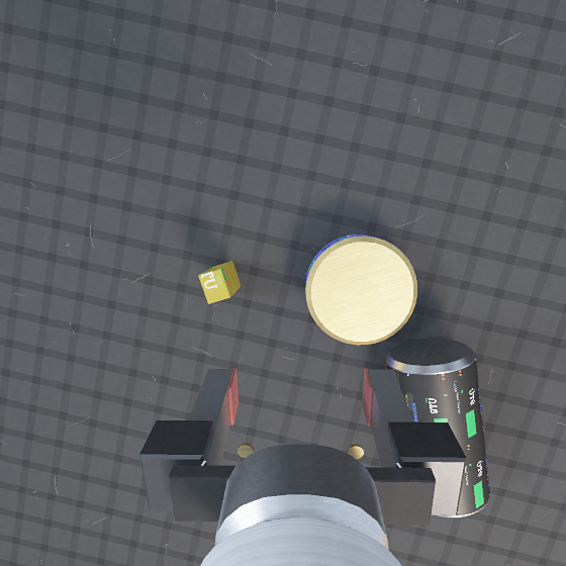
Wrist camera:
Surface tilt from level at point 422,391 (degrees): 26 degrees
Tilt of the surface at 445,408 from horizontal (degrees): 3 degrees
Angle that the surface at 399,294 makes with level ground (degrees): 0 degrees
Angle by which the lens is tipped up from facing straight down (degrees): 10 degrees
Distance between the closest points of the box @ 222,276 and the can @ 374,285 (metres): 0.06 m
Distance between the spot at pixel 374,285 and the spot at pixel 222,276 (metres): 0.11 m
